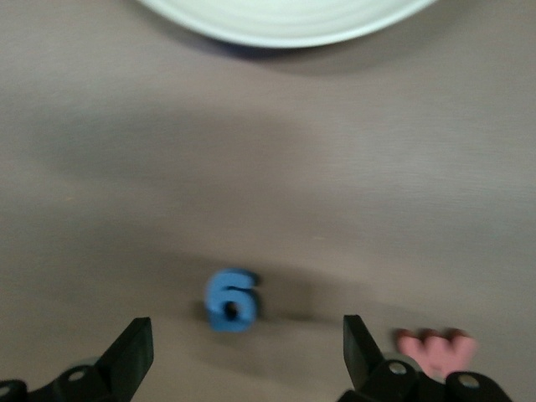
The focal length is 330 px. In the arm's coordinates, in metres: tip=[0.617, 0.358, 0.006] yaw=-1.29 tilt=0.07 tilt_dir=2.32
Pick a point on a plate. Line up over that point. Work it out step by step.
Plate: pixel (252, 23)
Where the gripper would land: (248, 318)
Offset right in the picture: about 0.005 m
Offset up in the picture: about 0.137 m
Picture right, in the arm's axes = (cos(yaw), sin(yaw)) = (cos(-1.29), sin(-1.29)) = (0.277, -0.961)
Picture up, in the arm's axes = (-sin(yaw), cos(yaw)) = (0.961, 0.277)
Move = offset right * picture right + offset up * picture up = 0.005 * (0.277, -0.961) + 0.137 * (0.961, 0.277) = (0.133, 0.033) m
Goal = tip + move = (0.617, 0.358) + (0.133, 0.033) = (0.750, 0.391) m
Length of the move = sqrt(0.133^2 + 0.033^2) = 0.137 m
Lined up before the move (within 0.02 m)? 0.137 >= 0.02, so no
